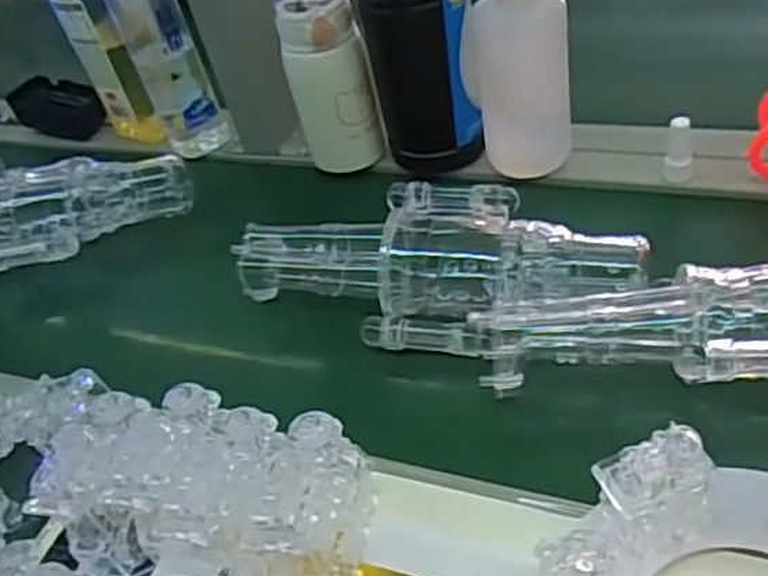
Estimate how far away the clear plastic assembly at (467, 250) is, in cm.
58.0
